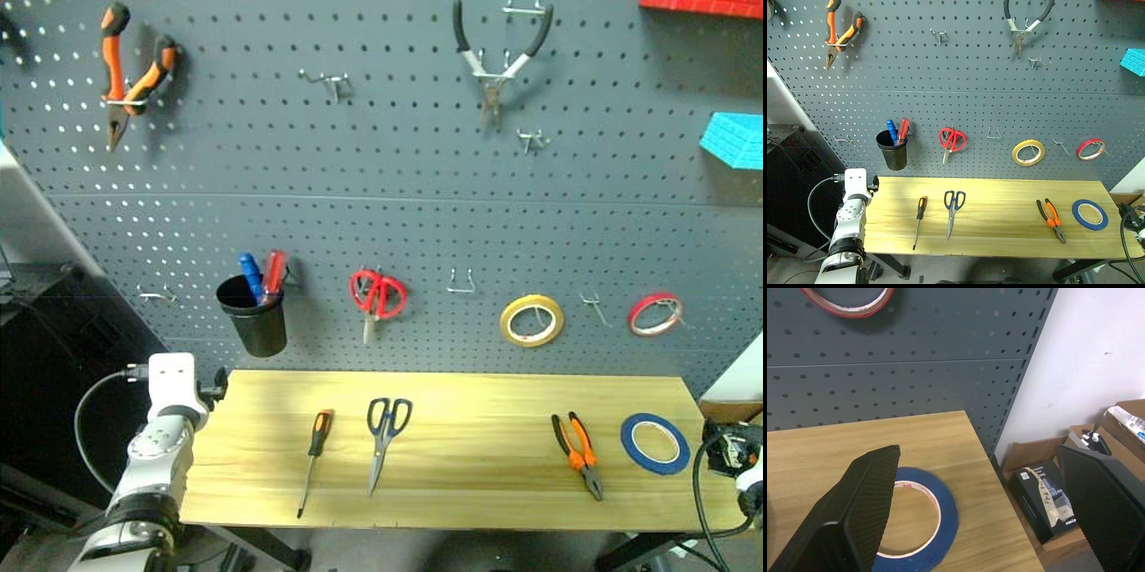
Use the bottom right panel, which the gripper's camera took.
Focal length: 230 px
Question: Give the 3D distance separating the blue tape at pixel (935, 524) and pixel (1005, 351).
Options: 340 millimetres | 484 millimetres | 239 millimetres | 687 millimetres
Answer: 239 millimetres

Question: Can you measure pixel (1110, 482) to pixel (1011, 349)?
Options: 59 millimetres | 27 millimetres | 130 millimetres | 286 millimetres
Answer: 286 millimetres

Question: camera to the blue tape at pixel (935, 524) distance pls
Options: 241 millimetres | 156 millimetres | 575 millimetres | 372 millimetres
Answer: 241 millimetres

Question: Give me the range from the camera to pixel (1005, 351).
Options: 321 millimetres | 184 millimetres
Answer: 321 millimetres

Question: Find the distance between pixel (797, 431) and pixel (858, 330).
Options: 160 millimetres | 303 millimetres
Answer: 160 millimetres

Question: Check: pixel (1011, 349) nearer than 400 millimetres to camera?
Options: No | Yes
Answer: Yes

